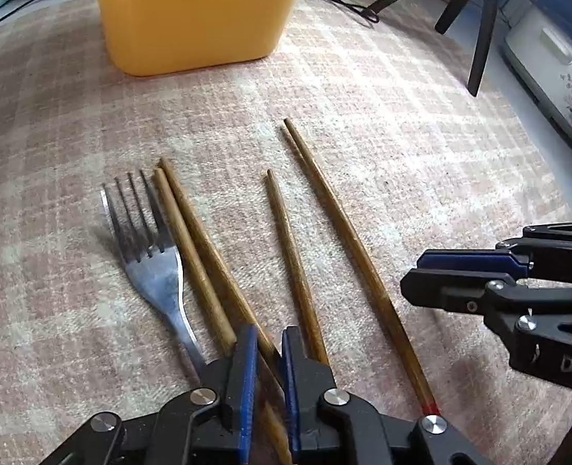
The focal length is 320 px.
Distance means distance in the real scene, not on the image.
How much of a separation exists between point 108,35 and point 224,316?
6.86 inches

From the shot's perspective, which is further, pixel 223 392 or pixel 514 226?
pixel 514 226

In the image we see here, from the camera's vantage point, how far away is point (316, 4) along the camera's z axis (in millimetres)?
271

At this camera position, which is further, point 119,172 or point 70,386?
point 119,172

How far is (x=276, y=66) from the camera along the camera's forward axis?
0.205 m

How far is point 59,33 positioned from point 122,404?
0.271 m

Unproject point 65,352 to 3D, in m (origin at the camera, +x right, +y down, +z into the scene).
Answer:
(-0.092, 0.049, 0.103)

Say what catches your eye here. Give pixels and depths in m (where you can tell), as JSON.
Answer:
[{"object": "black tripod", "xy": [487, 20]}, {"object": "tall yellow bin", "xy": [202, 5], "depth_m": 0.137}, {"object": "steel fork", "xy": [156, 269], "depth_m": 0.129}]

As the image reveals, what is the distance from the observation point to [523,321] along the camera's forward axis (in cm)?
8.3

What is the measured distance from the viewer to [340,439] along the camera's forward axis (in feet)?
0.211

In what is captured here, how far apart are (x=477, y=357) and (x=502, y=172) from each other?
17.3 centimetres

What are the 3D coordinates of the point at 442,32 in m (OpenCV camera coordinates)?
(0.222, -0.281, 0.343)

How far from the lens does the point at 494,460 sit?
13.2cm

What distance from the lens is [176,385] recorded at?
0.113 metres

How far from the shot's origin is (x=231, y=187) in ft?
0.512

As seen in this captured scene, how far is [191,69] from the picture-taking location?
182mm

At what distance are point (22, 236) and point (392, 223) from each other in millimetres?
197

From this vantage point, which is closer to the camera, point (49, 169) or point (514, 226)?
point (49, 169)
